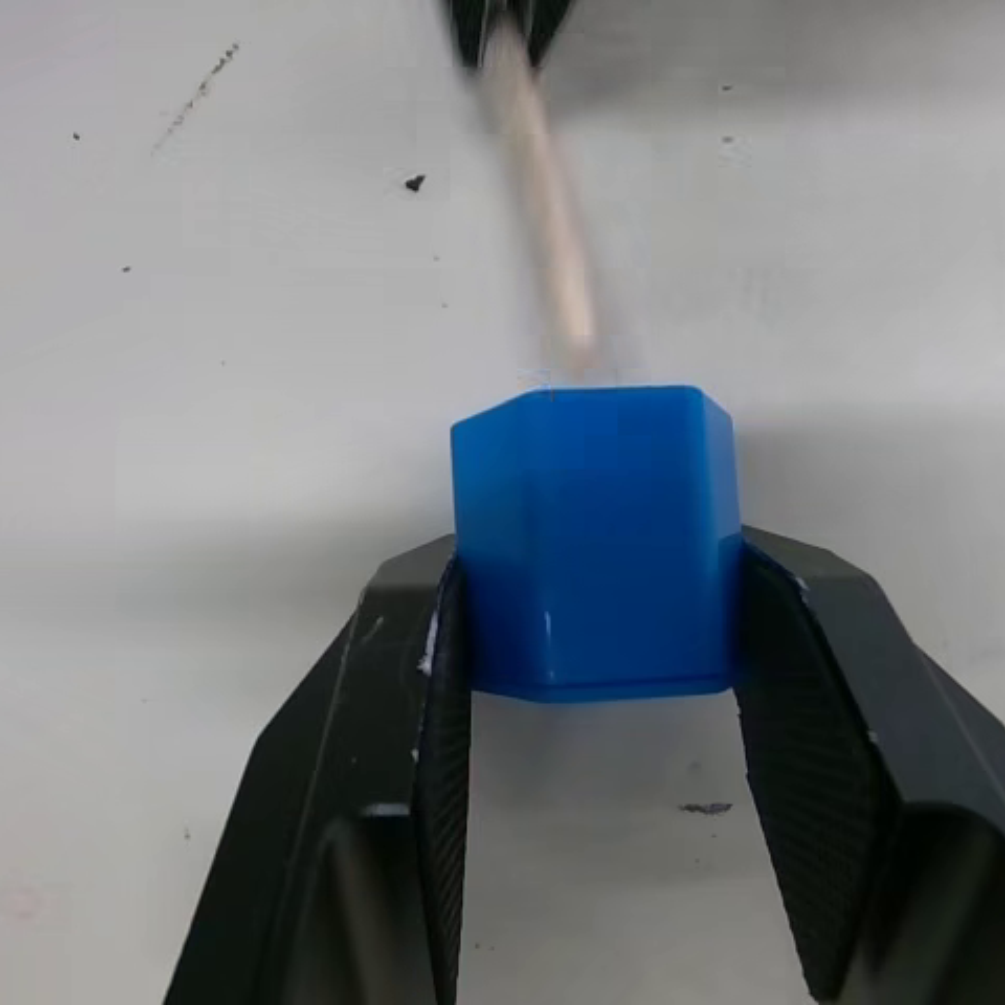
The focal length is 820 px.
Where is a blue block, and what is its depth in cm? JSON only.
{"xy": [593, 497], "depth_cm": 8.1}
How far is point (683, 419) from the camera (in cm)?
8.2
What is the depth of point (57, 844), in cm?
9.6
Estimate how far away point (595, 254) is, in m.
0.106
